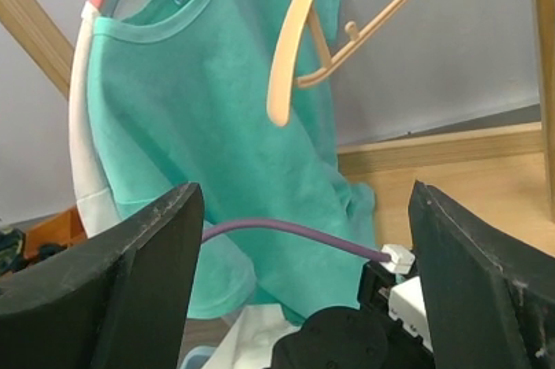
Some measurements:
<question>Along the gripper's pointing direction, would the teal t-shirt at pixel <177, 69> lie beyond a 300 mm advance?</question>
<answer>No.</answer>
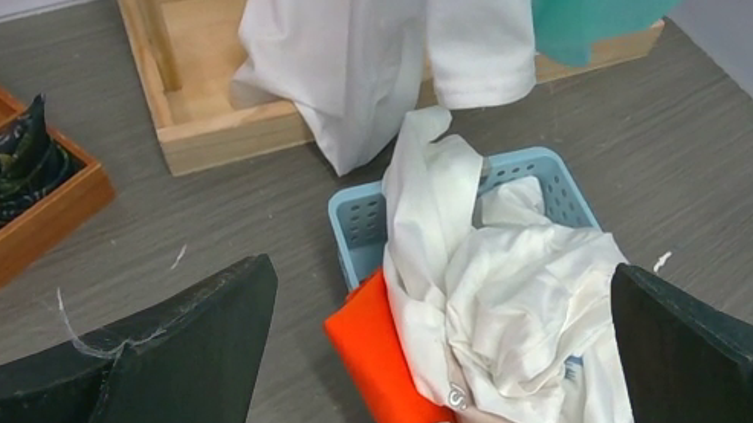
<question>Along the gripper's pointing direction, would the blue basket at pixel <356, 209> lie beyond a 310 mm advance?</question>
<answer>No.</answer>
